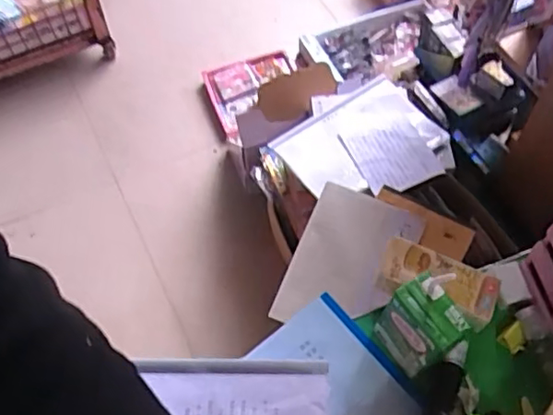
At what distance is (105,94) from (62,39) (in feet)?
0.639

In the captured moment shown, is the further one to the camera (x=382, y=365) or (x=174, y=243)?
(x=174, y=243)

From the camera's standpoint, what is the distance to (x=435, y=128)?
118.5 centimetres

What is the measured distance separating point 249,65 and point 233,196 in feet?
1.339

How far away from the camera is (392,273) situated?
596mm

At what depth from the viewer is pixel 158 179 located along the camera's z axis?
1.628m

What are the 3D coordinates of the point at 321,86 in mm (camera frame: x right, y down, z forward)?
(101, -273, 1360)

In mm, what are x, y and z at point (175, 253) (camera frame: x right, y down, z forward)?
(-256, 116, 1550)

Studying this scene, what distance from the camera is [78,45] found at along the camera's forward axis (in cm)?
173.6

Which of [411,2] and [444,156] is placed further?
[411,2]

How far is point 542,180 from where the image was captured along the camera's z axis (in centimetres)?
109.1

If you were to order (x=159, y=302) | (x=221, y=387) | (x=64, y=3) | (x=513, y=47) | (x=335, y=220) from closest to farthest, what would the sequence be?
1. (x=221, y=387)
2. (x=335, y=220)
3. (x=513, y=47)
4. (x=159, y=302)
5. (x=64, y=3)

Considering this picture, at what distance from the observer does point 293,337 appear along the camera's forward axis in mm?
609

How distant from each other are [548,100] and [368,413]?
705 mm

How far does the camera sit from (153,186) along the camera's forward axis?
1627 mm

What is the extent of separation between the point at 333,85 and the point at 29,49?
89.6cm

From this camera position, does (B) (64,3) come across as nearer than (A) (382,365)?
No

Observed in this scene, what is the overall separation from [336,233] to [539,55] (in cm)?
46.1

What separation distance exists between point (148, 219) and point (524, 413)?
120.2cm

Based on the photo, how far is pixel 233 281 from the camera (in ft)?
4.810

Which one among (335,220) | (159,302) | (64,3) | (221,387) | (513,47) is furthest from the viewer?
(64,3)

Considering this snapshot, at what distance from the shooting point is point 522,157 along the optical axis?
1122 millimetres

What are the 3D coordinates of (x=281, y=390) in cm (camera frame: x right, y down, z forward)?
(0.5, 17.1, 56.7)
